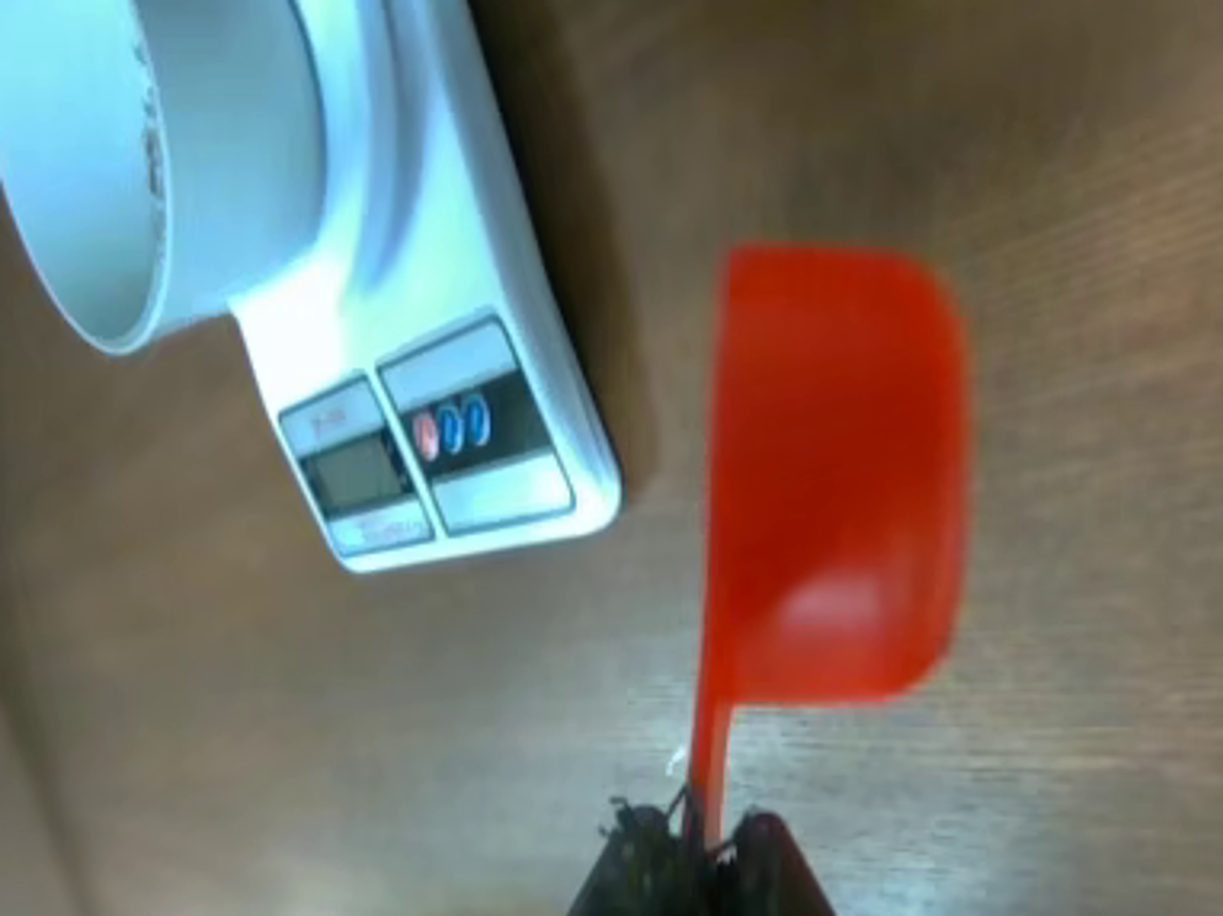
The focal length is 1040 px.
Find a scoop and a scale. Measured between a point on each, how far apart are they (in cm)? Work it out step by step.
Scoop: at (840, 344), depth ~ 10.2 cm
Scale: at (433, 421), depth ~ 30.5 cm
Gap across the image ~ 9.6 cm
Depth gap = 30.5 - 10.2 = 20.3 cm
Distance = sqrt(gap across the image**2 + depth gap**2) = sqrt(9.6**2 + 20.3**2) = 22.5 cm
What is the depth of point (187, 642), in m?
0.550
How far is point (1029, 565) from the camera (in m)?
0.210
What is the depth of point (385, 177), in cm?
26.8
